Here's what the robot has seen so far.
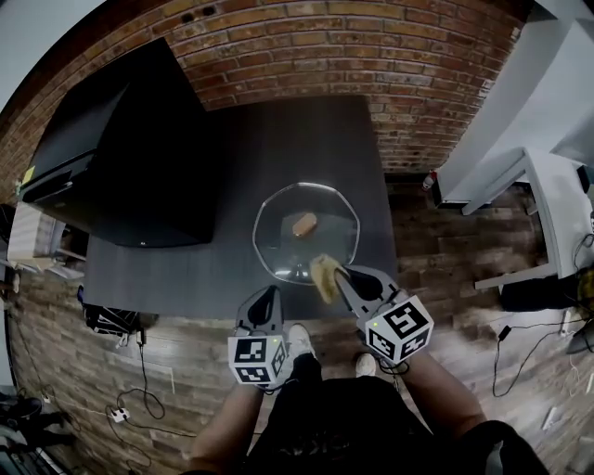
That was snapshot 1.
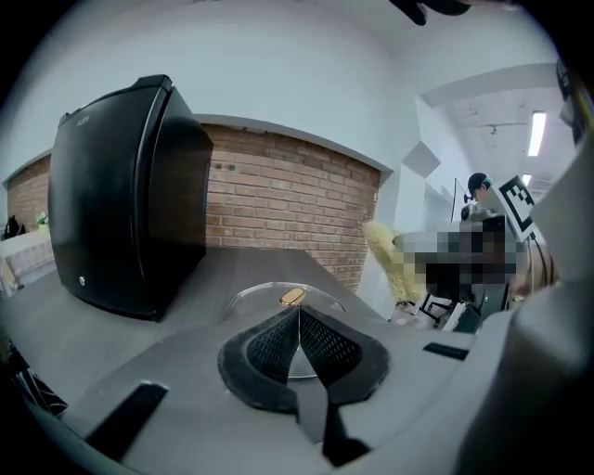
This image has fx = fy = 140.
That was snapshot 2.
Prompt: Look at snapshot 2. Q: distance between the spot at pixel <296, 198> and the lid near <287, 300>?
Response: about 664 mm

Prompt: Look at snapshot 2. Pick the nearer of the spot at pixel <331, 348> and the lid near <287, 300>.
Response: the spot at pixel <331, 348>

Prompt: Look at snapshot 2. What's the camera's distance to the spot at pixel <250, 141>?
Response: about 672 mm

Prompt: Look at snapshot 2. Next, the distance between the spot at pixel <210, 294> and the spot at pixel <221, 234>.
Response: about 463 mm

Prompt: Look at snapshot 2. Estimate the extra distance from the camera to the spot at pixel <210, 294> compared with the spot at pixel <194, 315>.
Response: about 87 mm

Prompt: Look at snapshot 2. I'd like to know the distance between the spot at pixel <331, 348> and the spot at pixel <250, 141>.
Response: about 894 mm

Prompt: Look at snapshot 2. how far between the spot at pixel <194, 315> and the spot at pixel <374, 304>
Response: about 1250 mm

